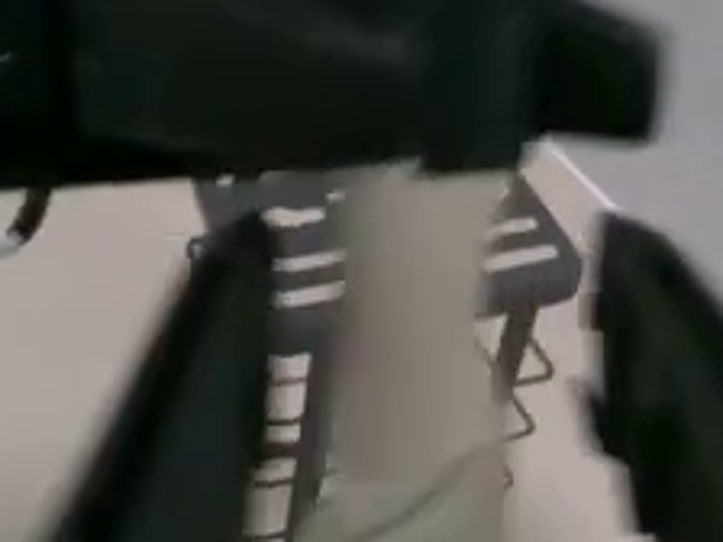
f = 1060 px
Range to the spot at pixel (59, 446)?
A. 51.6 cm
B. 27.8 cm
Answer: A. 51.6 cm
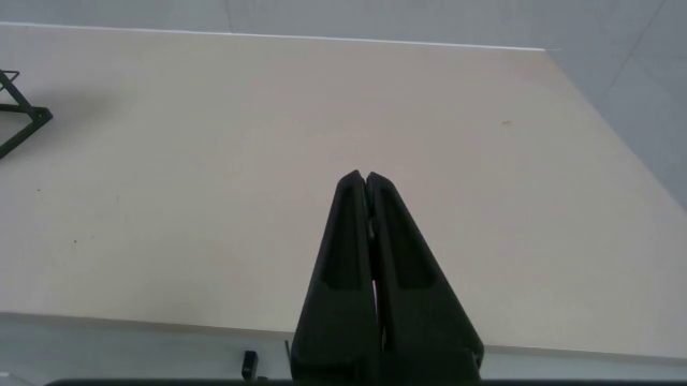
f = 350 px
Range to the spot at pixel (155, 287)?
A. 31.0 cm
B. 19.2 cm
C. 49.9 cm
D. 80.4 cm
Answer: A. 31.0 cm
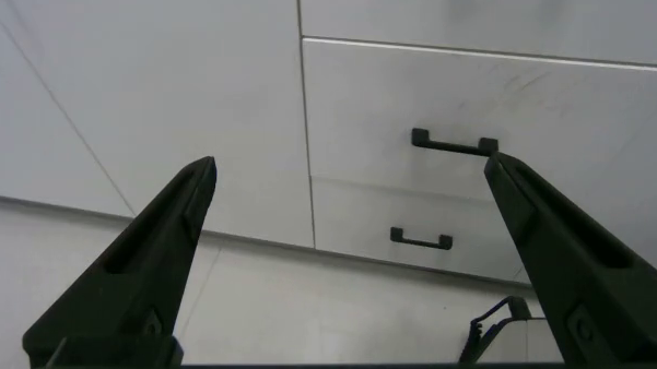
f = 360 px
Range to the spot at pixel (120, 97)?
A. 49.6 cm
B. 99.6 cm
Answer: A. 49.6 cm
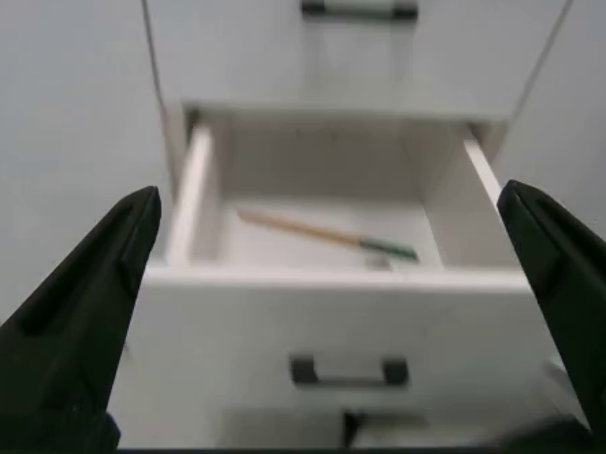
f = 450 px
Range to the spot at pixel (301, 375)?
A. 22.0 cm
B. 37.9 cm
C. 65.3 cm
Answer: B. 37.9 cm
